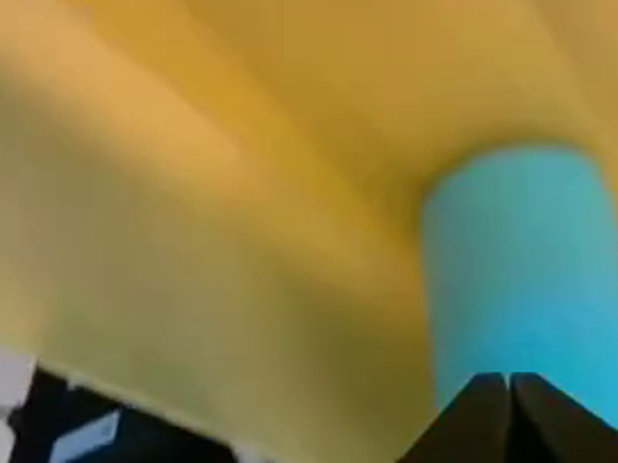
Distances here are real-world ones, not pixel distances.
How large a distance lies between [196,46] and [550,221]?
80 mm

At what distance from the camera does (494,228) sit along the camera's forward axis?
155 mm

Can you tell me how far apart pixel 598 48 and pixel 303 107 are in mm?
65

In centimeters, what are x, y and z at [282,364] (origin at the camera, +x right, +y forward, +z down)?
(-0.5, 16.1, 2.9)

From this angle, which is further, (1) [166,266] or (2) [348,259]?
(2) [348,259]

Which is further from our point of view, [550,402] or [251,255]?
[251,255]

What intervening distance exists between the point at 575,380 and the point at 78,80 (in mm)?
106

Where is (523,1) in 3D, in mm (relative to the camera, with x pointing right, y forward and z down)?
(43, 146, -46)

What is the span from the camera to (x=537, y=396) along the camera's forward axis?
0.302ft

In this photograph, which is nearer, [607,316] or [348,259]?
[607,316]

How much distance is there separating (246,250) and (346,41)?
49 mm

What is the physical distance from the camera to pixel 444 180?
17.9cm

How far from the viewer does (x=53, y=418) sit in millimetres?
359

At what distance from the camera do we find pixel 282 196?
6.96 inches

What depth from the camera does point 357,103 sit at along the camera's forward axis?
16.7cm

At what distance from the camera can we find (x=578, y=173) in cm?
16.7

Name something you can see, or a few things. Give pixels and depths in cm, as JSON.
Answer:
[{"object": "teal bottle", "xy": [537, 291], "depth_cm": 14.1}]

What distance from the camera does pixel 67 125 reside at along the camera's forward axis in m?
0.140
